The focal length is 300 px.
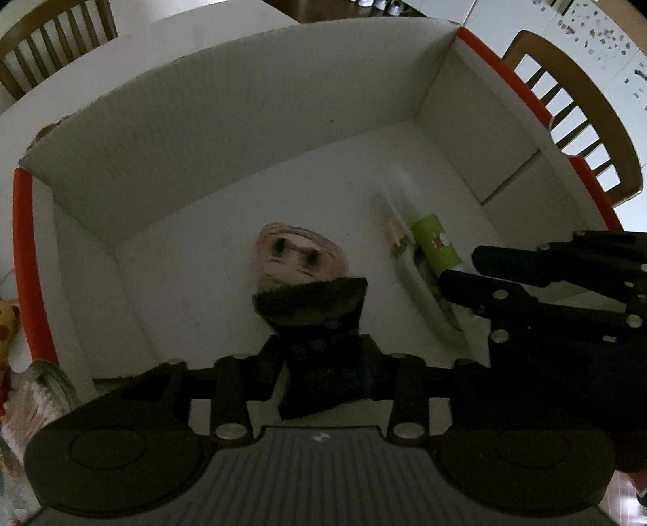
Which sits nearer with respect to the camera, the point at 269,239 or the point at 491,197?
the point at 269,239

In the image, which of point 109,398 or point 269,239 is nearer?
point 109,398

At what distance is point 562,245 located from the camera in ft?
0.38

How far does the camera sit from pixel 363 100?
189 mm

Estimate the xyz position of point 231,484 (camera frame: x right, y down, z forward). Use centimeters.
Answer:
(-1.6, 3.9, 4.3)

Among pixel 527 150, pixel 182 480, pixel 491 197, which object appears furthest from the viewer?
pixel 491 197

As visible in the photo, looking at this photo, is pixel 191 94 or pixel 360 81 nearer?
pixel 191 94

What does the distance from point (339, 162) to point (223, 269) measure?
113 millimetres

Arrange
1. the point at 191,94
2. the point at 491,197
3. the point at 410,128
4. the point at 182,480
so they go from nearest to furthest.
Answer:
the point at 182,480, the point at 191,94, the point at 491,197, the point at 410,128

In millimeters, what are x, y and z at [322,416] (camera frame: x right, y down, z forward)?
(1, 87, 166)

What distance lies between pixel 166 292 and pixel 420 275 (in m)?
0.16

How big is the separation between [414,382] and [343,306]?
0.06 m

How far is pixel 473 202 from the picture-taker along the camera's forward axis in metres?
0.22

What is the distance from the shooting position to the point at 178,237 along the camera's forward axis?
185 millimetres

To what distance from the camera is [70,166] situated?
10.2cm

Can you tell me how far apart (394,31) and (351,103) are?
0.205 feet

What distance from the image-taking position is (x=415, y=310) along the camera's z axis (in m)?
0.19

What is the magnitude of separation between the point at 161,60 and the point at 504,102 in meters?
0.33

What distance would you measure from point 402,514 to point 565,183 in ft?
0.65

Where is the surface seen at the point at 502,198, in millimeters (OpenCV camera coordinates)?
(140, -55, 197)

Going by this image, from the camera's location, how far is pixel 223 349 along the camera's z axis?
0.17 metres

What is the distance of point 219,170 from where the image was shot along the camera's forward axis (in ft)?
0.59

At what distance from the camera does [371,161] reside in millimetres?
220
